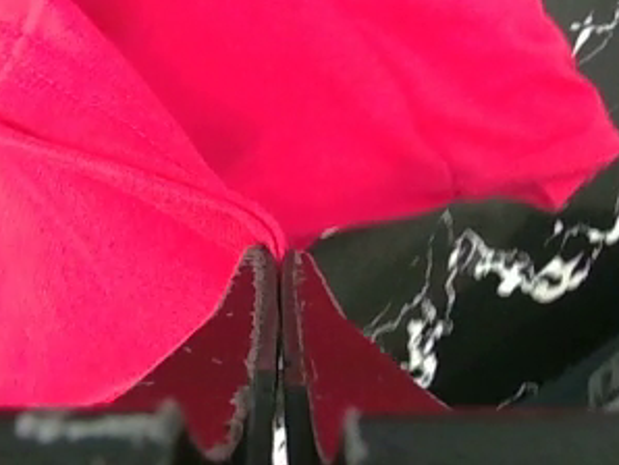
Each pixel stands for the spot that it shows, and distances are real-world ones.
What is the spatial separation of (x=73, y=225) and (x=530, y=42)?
179 mm

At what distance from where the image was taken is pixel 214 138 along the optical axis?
28.4 cm

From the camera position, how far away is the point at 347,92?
0.288m

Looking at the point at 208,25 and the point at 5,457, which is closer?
the point at 5,457

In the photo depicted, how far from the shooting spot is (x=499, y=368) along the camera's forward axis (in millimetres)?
357

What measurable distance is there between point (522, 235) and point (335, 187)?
95mm

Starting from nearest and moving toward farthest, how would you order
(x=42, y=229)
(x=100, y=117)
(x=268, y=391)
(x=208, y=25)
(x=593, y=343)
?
(x=268, y=391), (x=100, y=117), (x=42, y=229), (x=208, y=25), (x=593, y=343)

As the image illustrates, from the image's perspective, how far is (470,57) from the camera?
0.975 feet

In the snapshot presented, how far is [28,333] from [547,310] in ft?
0.718

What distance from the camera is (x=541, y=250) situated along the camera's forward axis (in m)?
0.349

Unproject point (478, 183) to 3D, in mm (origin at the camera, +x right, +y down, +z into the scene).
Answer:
(64, -19, 310)

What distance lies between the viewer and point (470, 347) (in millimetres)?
351

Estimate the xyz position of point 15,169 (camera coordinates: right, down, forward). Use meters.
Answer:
(-0.085, -0.018, 0.232)

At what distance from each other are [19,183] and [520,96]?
0.183 metres

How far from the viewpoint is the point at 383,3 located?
0.287m

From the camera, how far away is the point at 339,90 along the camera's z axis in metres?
0.287

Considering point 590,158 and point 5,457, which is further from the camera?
point 590,158

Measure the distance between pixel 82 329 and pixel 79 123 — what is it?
0.064m

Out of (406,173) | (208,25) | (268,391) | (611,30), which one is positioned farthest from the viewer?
(611,30)

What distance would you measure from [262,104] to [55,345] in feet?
0.353

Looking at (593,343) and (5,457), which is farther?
(593,343)

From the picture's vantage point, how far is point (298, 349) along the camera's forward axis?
98 millimetres

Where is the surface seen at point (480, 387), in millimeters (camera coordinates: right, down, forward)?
(73, 66, 357)
